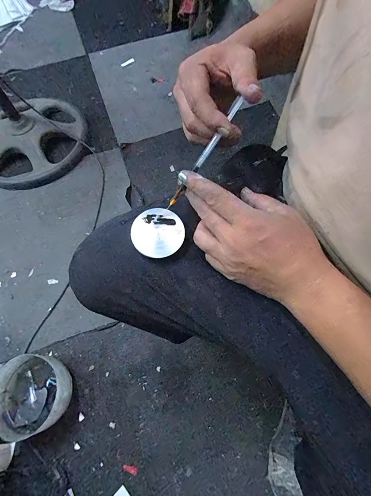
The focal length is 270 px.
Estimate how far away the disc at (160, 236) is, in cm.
29.6
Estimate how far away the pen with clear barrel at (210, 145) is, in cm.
28.0
